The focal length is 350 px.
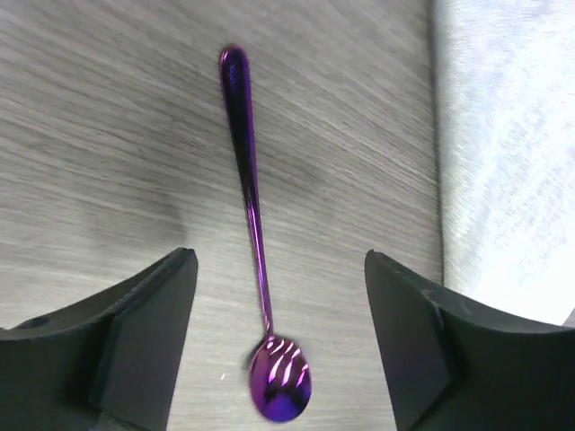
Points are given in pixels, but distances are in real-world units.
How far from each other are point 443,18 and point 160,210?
15.0cm

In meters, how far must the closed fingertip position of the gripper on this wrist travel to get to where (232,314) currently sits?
0.06

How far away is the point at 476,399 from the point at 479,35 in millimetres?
169

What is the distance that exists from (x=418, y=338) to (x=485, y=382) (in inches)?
1.19

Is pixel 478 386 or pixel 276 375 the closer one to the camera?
pixel 478 386

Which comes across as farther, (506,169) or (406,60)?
(506,169)

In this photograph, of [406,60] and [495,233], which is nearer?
[406,60]

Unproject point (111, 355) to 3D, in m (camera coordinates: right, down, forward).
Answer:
(-0.039, 0.030, 0.077)

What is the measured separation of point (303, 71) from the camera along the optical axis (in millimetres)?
145

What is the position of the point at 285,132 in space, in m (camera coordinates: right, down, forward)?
(-0.001, -0.037, 0.154)

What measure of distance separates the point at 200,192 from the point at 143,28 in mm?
64

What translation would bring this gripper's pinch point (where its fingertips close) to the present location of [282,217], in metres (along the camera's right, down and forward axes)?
(0.001, -0.018, 0.024)

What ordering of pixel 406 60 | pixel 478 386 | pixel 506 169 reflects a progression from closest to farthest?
pixel 478 386 < pixel 406 60 < pixel 506 169

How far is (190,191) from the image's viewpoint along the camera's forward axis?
0.15 metres

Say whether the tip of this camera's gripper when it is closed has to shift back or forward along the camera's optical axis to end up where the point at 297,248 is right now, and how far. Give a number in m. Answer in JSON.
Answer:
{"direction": "forward", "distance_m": 0.036}

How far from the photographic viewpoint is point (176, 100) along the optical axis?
0.431 ft

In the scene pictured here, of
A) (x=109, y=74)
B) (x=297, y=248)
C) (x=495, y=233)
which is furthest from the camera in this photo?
(x=495, y=233)

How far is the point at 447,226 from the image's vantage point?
21.1cm

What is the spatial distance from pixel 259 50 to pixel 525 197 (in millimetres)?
211

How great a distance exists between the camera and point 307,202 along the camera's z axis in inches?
6.87

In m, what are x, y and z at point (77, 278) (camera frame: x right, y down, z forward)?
(-0.089, 0.026, 0.147)

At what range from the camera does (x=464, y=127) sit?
0.586 ft

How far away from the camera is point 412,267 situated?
228mm

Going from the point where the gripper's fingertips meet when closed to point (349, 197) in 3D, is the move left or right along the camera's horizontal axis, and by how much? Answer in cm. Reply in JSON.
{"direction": "right", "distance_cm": 3.5}

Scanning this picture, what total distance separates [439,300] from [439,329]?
0.01 metres

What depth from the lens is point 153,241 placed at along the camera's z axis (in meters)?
0.15

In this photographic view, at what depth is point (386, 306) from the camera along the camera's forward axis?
0.395ft
